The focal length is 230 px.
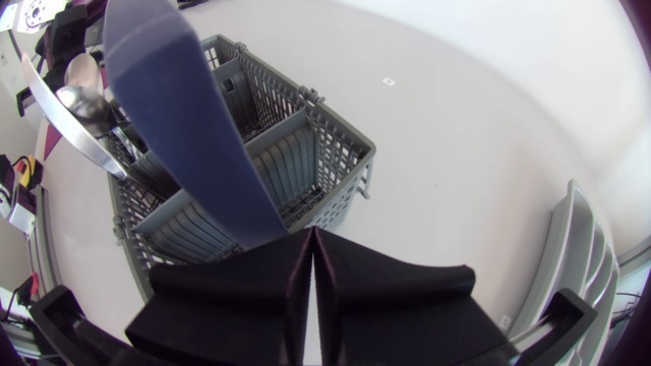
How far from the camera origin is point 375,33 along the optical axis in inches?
17.06

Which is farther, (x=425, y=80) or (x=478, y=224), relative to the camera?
(x=425, y=80)

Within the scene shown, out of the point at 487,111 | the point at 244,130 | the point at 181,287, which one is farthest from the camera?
the point at 487,111

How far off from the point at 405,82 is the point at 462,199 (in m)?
0.209

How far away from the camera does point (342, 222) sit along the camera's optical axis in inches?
8.64

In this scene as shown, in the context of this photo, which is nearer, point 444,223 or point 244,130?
point 444,223

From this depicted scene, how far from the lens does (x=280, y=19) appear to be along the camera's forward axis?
18.66 inches

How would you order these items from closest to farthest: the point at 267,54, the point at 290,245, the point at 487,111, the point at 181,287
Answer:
the point at 181,287 → the point at 290,245 → the point at 487,111 → the point at 267,54

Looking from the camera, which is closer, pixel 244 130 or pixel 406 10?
pixel 244 130

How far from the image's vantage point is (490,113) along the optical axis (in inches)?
12.25

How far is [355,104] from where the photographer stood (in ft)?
1.011

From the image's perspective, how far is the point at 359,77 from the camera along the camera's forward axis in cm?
34.1

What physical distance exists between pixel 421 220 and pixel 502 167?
172mm

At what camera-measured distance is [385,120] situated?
0.962 feet

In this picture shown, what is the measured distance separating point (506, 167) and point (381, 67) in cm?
26.0

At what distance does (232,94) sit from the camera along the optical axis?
25.1 cm

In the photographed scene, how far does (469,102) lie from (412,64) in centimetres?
12.5

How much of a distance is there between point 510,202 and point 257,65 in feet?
1.157

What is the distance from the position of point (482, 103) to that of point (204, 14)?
2.614 ft

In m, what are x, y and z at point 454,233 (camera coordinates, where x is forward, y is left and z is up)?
(0.212, -0.149, -0.067)

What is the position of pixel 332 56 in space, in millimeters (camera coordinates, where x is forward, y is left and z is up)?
(375, -28, 204)

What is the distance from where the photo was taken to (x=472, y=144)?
0.274 metres

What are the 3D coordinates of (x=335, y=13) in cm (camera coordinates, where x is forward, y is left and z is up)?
(49.2, -4.8, 40.4)
